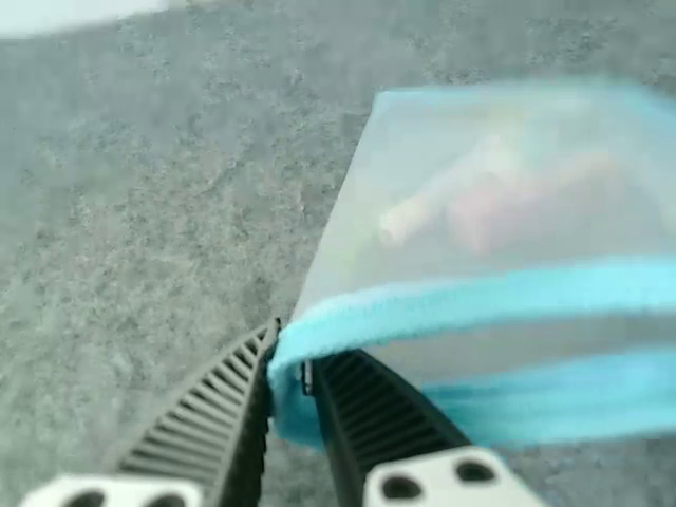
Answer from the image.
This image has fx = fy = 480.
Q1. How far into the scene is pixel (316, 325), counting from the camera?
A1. 10.9cm

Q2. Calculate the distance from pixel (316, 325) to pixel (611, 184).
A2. 18.4cm

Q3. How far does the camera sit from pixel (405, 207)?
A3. 22.1cm

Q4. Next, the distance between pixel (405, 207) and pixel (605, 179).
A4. 9.7cm

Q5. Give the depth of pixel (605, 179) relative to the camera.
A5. 22.8cm

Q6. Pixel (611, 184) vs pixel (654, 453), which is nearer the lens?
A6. Pixel (654, 453)

